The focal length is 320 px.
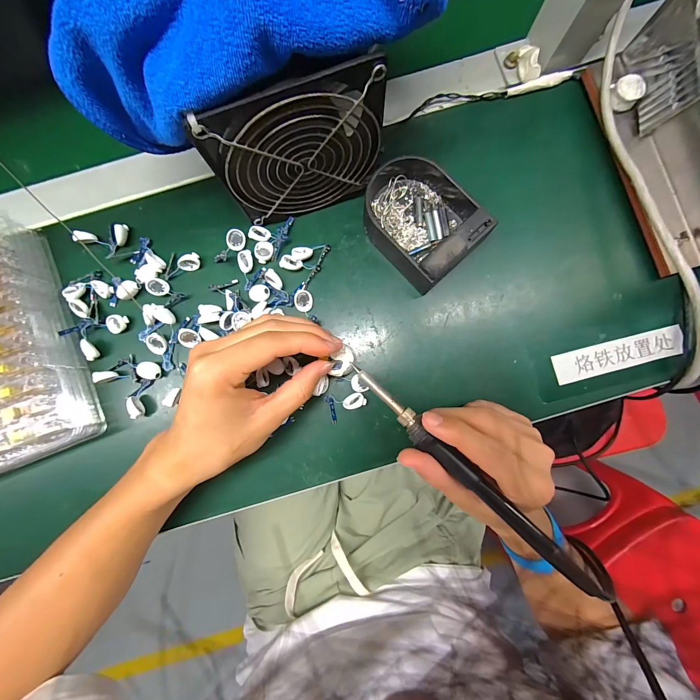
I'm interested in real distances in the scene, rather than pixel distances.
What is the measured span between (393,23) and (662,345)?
31.7 cm

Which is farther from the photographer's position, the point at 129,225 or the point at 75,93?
the point at 129,225

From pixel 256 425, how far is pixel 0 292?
0.802 feet

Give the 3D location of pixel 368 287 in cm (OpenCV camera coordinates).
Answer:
(1.7, -5.6, 28.3)

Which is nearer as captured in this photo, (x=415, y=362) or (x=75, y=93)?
(x=75, y=93)

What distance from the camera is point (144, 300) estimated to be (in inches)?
10.92

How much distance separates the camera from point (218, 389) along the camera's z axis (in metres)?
0.188

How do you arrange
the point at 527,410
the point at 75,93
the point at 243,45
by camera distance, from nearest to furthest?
the point at 243,45 < the point at 75,93 < the point at 527,410

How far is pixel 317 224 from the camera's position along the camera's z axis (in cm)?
28.8

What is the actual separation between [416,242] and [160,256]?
23.1 centimetres

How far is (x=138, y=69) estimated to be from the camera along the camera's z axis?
170mm

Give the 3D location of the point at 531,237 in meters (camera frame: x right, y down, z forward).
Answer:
(0.164, -0.102, 0.285)

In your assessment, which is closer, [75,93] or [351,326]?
[75,93]

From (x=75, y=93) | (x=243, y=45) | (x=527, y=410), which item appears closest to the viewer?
(x=243, y=45)

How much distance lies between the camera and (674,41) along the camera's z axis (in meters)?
0.237

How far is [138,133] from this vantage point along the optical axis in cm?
21.2

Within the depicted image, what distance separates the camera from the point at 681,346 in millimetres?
267

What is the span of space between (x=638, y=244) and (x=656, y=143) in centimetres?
8.5

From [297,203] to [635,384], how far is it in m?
0.327

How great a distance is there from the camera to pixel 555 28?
0.863 feet

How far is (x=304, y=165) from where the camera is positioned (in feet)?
0.744

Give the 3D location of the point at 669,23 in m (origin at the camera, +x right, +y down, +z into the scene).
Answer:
(0.239, -0.244, 0.236)

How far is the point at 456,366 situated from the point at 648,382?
0.160 meters
